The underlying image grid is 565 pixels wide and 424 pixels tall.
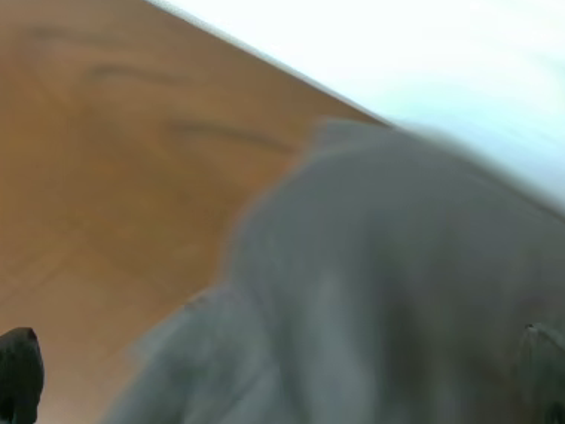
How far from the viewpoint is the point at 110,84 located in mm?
429

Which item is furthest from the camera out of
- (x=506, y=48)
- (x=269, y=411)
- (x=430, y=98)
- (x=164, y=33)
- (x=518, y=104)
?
(x=164, y=33)

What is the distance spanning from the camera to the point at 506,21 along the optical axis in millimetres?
253

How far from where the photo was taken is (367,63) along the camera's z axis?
0.343 meters

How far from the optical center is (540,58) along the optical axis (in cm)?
25.7

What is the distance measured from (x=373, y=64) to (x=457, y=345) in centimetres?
19.7

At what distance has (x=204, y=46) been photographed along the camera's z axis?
0.443 m

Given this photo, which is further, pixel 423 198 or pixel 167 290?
pixel 167 290

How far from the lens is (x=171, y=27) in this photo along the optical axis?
457 mm

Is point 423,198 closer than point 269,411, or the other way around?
point 269,411

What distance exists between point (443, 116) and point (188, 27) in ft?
0.858

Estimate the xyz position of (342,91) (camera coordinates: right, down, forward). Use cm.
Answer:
(4.9, -9.7, 38.6)

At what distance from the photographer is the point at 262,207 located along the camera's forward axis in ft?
0.958

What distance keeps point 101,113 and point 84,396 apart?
0.230 metres

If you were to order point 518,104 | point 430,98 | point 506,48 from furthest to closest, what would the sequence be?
point 430,98, point 518,104, point 506,48

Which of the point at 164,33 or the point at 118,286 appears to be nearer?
the point at 118,286

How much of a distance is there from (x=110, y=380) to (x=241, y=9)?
0.295m

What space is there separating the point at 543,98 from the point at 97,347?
31.8 cm

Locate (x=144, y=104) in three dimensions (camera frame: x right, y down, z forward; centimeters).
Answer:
(-12.0, -9.4, 41.6)

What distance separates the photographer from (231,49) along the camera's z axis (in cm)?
43.8

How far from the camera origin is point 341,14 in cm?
32.3

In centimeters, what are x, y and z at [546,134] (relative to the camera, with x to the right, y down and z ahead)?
(16.0, -4.7, 29.2)

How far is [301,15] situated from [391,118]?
0.341 feet
